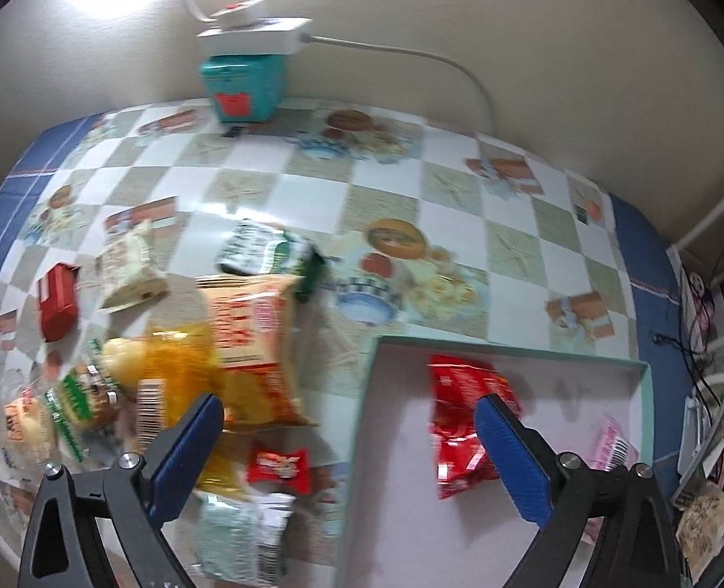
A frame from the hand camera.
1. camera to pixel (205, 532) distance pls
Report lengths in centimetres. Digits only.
12
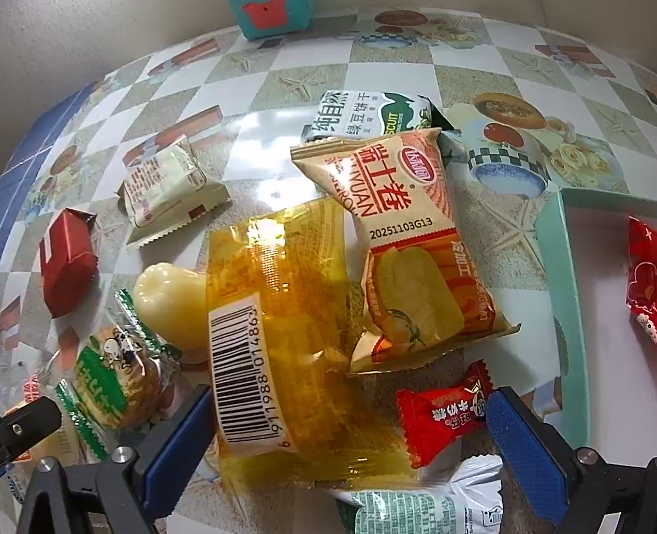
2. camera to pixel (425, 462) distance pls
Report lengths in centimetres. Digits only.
10
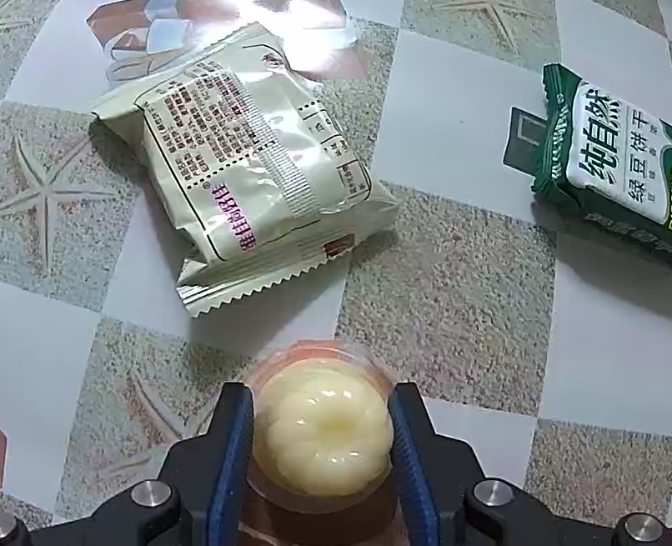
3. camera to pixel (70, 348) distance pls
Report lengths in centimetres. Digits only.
13
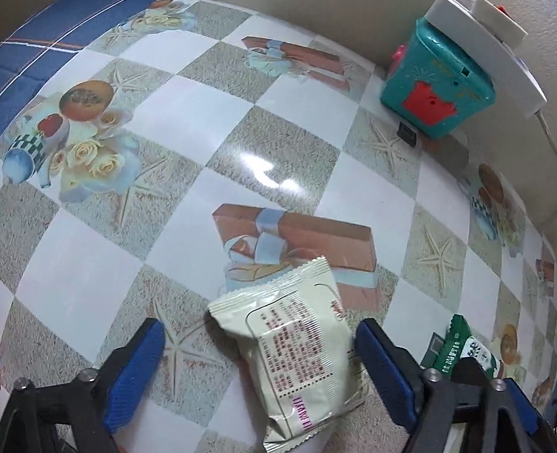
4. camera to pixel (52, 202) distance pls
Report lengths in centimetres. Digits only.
11
